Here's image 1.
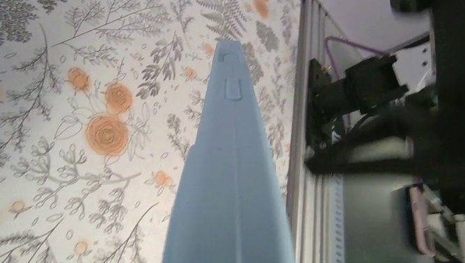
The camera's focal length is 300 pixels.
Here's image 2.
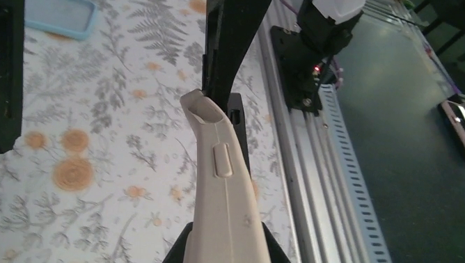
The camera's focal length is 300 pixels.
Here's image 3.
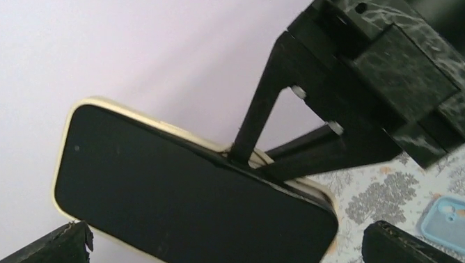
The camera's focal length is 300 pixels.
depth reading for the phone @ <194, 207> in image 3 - 15 centimeters
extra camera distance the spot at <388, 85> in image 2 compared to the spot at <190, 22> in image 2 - 17 centimeters
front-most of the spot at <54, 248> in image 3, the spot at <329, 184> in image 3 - the spot at <54, 248> in image 3
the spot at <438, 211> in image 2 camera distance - 53 centimeters
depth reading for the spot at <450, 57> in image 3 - 8 centimeters
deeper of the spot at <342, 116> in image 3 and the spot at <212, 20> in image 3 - the spot at <212, 20> in image 3
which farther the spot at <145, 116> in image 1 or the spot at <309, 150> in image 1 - the spot at <309, 150> in image 1
